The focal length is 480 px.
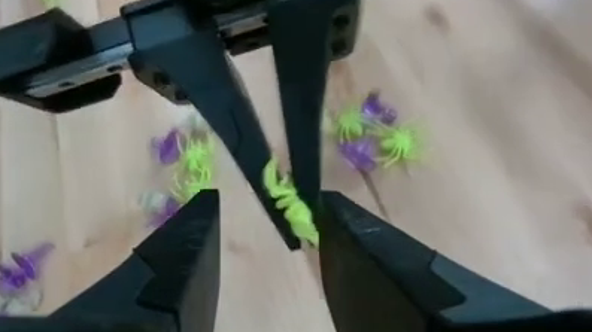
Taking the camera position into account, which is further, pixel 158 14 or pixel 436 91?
pixel 436 91

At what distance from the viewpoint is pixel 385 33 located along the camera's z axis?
0.30 metres

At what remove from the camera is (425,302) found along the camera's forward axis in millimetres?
65

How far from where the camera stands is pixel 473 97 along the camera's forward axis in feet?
0.90

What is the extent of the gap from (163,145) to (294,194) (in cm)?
16.5

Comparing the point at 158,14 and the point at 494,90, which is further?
the point at 494,90

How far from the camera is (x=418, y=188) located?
25.7 centimetres

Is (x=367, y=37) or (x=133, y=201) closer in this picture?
(x=133, y=201)

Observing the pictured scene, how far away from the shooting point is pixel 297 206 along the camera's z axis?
0.15 m

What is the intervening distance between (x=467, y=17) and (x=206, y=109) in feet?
0.69

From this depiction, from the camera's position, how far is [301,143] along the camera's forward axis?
153mm

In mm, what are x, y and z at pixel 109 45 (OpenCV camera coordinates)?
(-65, -42, 160)

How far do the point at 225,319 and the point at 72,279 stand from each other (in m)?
0.10

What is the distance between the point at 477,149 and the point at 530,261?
0.06 metres

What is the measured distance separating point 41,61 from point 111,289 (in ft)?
0.37

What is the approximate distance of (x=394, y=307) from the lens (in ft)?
0.24

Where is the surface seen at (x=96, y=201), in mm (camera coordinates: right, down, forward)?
(-123, 22, 287)

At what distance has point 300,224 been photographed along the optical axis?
0.500 feet

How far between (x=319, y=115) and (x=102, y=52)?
3.10 inches

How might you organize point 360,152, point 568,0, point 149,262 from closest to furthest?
point 149,262
point 360,152
point 568,0

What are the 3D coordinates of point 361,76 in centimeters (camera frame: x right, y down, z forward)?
(3.8, -5.4, 29.4)

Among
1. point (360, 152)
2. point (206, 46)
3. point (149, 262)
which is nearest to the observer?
point (149, 262)

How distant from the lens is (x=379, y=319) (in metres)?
0.08
